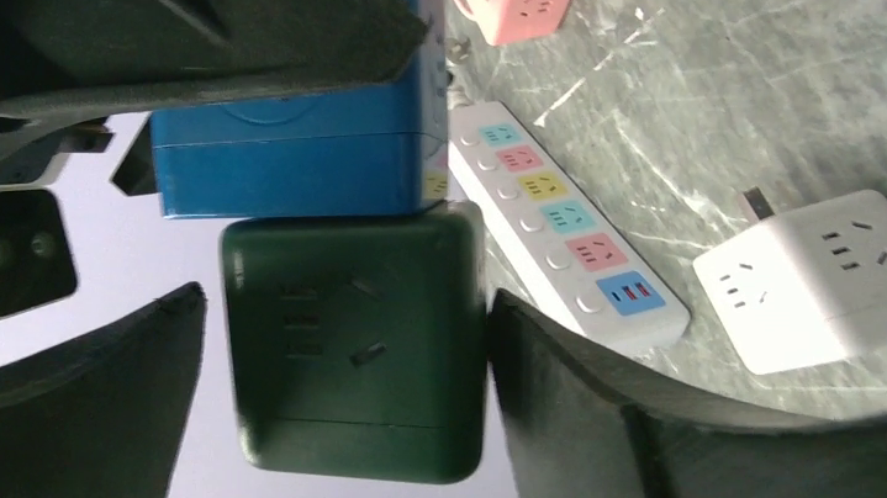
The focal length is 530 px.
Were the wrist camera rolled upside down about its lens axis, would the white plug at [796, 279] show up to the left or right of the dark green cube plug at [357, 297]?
left

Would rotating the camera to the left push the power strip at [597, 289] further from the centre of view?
yes

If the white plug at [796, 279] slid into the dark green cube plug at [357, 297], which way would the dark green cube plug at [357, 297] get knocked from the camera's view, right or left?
left

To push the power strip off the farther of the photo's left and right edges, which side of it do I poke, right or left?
right

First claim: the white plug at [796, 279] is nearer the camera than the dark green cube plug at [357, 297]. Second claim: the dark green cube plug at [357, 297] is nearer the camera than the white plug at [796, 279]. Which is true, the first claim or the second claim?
the second claim

